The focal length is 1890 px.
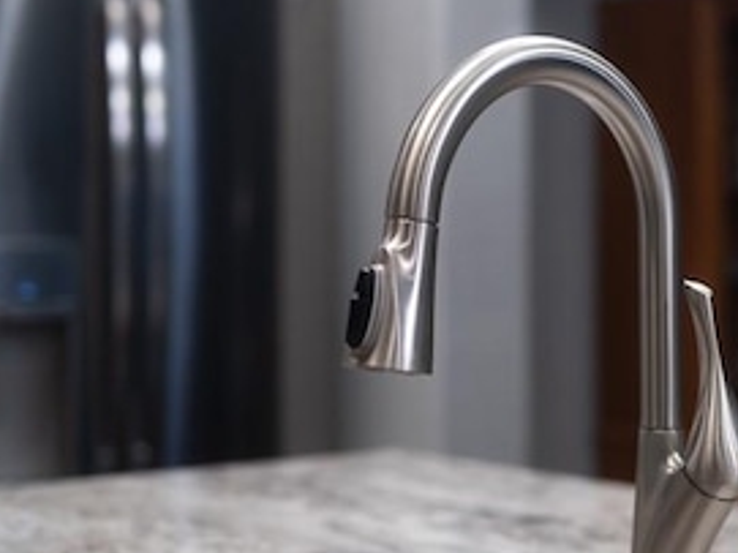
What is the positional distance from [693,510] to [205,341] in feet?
7.83

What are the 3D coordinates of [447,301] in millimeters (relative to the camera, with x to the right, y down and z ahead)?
(153, 47, 3646)

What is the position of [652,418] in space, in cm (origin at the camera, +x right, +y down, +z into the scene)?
(19, 10, 126)

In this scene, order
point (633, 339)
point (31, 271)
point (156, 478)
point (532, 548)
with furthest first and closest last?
point (633, 339), point (31, 271), point (156, 478), point (532, 548)

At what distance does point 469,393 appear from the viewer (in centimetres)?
369

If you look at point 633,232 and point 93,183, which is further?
point 633,232

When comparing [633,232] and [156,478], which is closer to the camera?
[156,478]

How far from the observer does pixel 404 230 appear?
115 centimetres

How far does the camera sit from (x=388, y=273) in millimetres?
1133

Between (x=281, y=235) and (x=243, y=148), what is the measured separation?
0.19 m

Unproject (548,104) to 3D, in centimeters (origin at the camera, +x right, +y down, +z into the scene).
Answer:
(42, -40, 436)

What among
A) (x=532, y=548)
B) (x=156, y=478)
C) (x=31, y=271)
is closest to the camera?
(x=532, y=548)

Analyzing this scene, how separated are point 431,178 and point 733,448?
28 centimetres

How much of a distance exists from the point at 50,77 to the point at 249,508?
1.51 meters

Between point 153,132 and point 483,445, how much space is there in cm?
88

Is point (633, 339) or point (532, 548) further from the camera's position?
point (633, 339)

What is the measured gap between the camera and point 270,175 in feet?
12.0

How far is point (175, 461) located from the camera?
3.54 metres

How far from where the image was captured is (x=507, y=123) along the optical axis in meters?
3.74

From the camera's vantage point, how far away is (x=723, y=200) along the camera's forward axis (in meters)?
4.19

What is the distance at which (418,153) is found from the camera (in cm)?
115

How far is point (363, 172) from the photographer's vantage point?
3.83 m

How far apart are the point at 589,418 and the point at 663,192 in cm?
323
